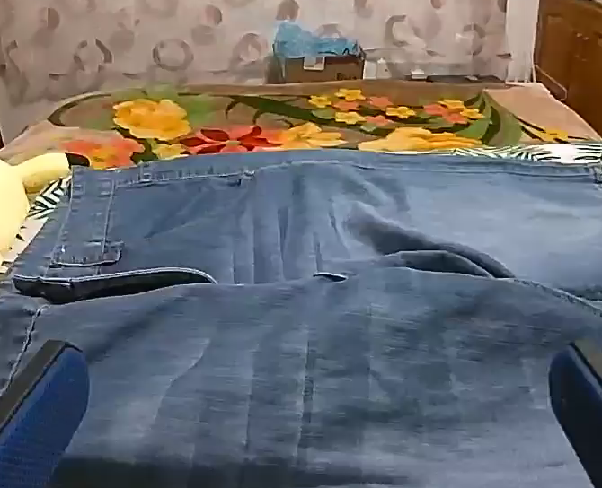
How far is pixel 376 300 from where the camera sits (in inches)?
11.33

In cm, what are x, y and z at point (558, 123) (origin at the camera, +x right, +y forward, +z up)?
(68.3, 133.6, 31.1)

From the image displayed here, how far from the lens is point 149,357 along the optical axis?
0.886ft

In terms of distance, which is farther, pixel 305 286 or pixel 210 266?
pixel 210 266

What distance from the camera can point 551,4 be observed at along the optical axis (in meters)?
1.994

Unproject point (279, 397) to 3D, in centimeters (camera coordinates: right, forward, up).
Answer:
(-1.0, 25.8, -7.4)

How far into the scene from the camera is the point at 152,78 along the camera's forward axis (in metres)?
2.036

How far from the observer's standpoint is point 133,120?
1.247m

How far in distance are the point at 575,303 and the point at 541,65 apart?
2.189m

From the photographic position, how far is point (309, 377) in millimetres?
266

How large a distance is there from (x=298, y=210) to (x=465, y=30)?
1.971 m

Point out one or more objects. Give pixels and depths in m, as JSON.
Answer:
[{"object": "pants", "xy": [331, 400], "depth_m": 0.261}]

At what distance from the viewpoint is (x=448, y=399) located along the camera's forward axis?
0.276 m

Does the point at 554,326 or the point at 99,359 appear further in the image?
the point at 554,326

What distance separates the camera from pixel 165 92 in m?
1.407

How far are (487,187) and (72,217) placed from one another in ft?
1.214

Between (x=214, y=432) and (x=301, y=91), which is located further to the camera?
(x=301, y=91)

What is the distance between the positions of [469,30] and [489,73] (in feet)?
0.692
